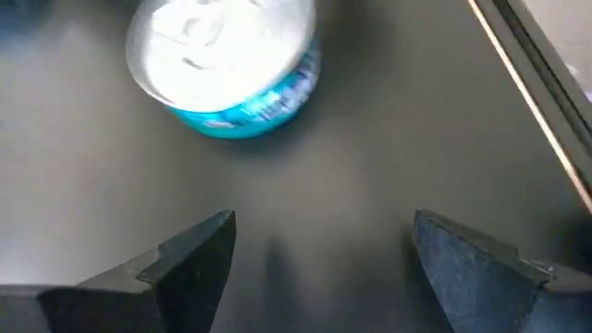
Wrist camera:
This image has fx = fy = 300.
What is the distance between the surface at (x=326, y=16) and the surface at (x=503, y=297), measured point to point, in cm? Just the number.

15.4

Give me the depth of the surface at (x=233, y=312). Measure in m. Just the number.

0.123

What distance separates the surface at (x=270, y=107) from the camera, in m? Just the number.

0.124

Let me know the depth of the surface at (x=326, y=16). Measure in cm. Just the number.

16.5

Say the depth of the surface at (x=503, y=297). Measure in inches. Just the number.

2.6

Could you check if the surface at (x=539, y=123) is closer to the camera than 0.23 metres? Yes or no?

yes

